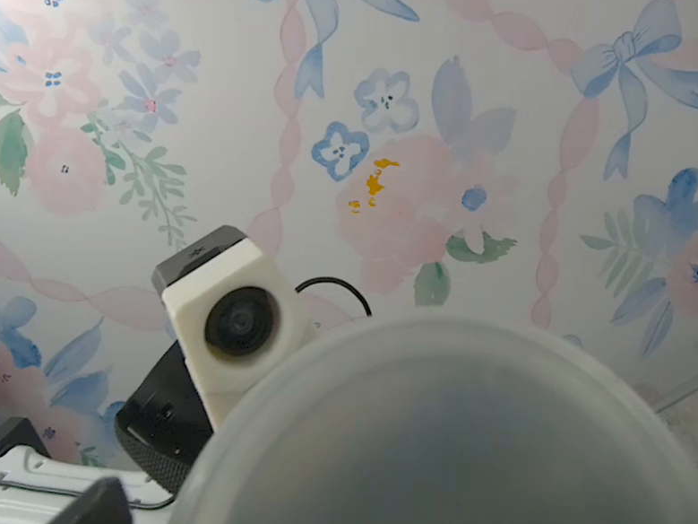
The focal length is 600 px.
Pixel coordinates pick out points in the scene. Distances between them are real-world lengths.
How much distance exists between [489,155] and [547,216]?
0.107 m

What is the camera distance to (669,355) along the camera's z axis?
78.7cm

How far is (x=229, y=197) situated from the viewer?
684 millimetres

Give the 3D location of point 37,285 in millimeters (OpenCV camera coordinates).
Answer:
(-340, 16, 736)

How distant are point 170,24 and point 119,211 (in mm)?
199

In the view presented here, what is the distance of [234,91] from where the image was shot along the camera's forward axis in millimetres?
637

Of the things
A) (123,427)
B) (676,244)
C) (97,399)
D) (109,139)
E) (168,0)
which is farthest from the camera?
(97,399)

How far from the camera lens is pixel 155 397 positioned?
0.259 metres

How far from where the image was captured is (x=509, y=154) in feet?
2.221

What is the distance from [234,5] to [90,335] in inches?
15.46

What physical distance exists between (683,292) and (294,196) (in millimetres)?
515

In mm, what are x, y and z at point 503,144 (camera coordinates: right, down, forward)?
(179, -129, 672)

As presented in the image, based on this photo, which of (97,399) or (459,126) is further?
(97,399)

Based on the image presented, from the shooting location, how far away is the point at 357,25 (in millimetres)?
613

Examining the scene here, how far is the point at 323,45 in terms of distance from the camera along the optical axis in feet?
2.033

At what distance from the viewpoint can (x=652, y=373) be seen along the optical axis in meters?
0.798

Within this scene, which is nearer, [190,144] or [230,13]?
[230,13]
